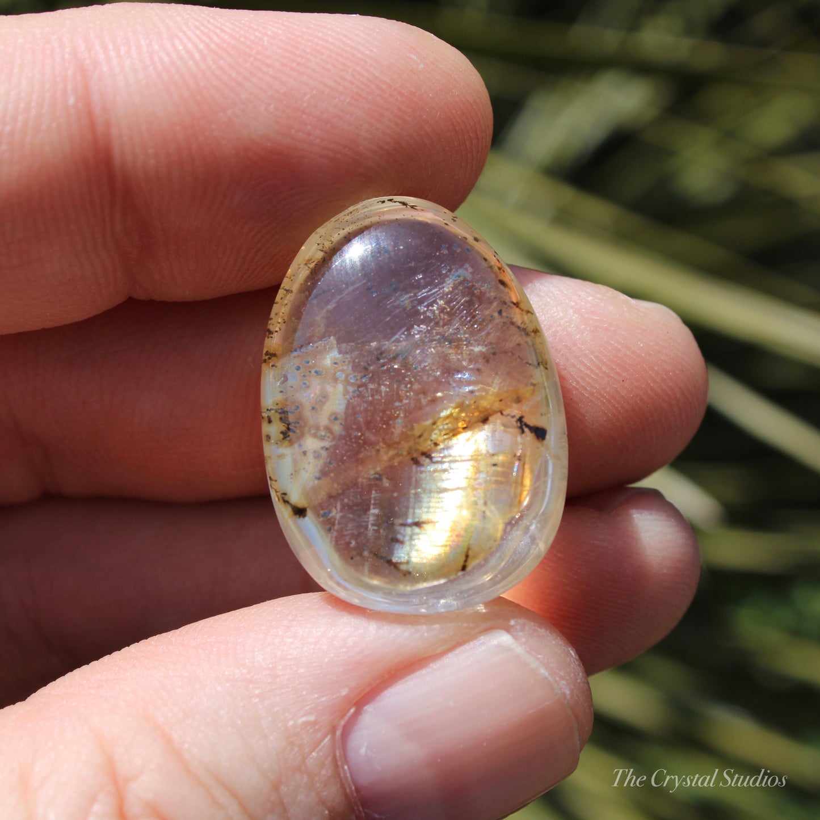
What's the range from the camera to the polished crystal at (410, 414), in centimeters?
9.1 centimeters.
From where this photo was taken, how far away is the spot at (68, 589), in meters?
0.112 meters, roughly.
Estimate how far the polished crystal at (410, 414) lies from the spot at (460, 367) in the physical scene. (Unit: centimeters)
Somewhere around 0.5 centimeters.
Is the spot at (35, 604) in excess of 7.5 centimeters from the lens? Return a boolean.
True
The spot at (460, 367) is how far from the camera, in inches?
The spot at (460, 367) sits about 3.6 inches away.
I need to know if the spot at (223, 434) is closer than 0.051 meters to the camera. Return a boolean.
False
